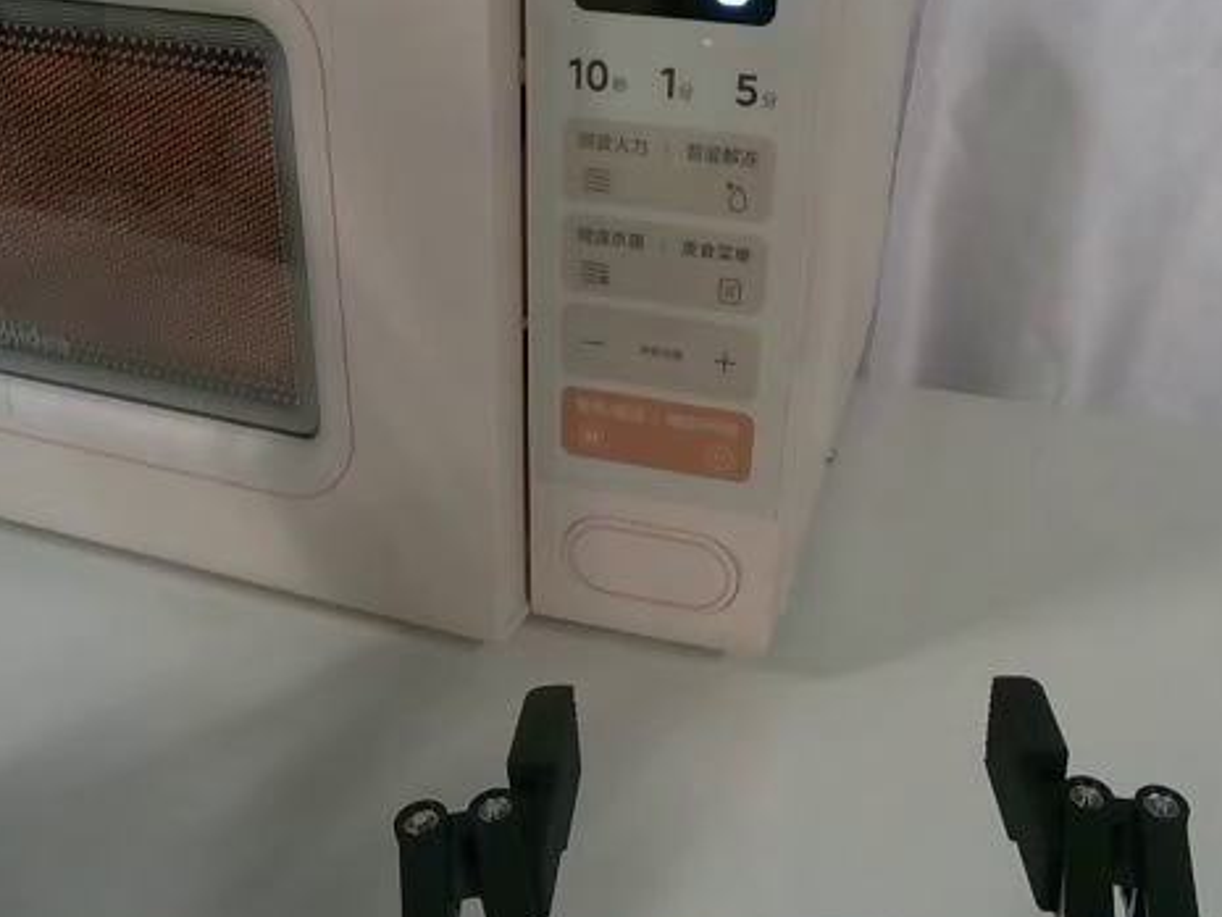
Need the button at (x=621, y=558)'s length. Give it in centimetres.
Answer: Around 5.8 cm long.
